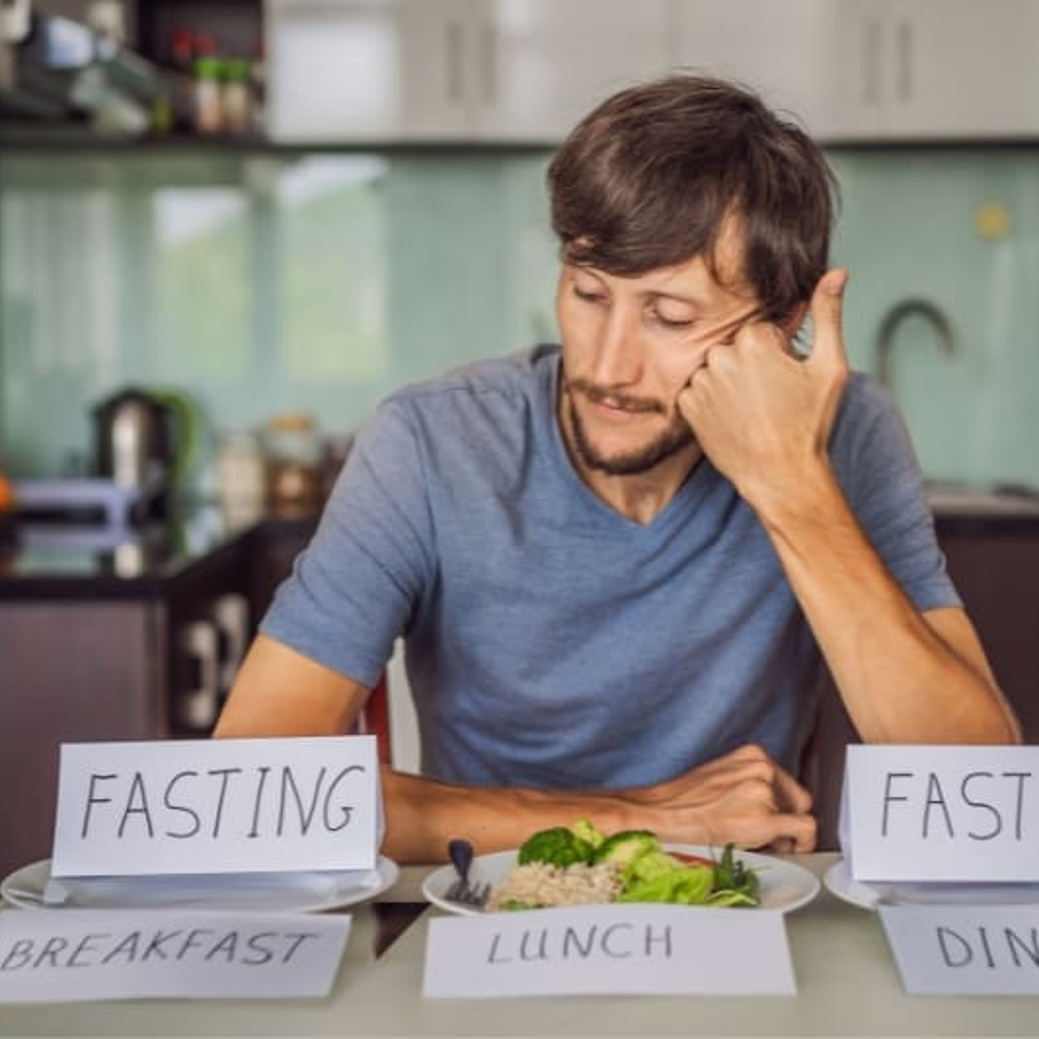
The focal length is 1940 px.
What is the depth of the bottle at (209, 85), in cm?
394.9
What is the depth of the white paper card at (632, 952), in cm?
105.1
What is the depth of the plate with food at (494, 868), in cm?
118.7
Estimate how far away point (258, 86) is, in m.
4.051
